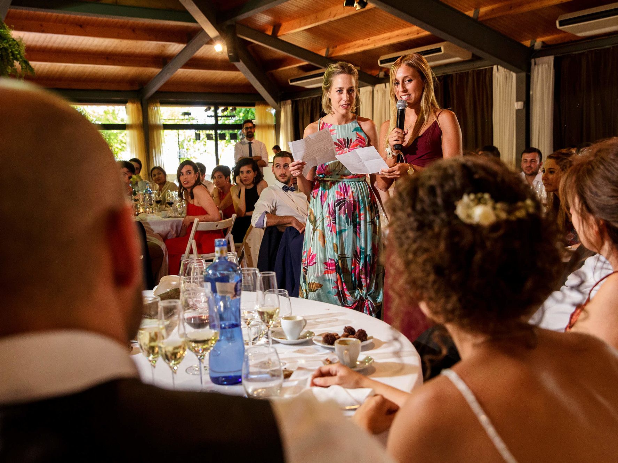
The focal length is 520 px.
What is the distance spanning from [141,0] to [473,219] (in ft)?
26.9

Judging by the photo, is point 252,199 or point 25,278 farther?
point 252,199

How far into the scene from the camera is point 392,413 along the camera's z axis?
107cm

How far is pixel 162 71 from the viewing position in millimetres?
10282

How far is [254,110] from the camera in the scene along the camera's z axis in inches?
522

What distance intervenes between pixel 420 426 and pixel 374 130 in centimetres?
253

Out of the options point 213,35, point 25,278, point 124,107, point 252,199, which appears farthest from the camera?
point 124,107

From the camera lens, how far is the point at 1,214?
0.42 meters

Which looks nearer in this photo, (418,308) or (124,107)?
(418,308)

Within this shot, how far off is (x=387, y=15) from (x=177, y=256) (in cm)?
500

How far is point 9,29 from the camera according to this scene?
122 inches

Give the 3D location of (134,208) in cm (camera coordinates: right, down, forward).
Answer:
(-206, -28, 619)

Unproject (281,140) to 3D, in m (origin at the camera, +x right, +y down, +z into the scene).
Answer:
(-0.67, -2.19, 12.59)

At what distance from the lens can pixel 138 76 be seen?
36.7ft

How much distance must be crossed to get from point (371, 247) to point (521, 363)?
220 centimetres

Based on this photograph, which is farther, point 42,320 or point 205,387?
point 205,387

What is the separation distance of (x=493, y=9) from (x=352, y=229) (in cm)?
530

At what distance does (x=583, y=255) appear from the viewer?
2.16 m

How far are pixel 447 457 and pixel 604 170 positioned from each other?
33.9 inches

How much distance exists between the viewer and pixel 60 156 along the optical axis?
1.51ft

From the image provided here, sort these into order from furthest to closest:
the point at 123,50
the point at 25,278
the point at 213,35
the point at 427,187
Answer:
the point at 123,50 > the point at 213,35 > the point at 427,187 > the point at 25,278

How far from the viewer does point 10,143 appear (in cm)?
43

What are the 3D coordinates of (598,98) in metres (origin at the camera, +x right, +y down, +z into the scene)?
(4.05, -1.86, 7.33)
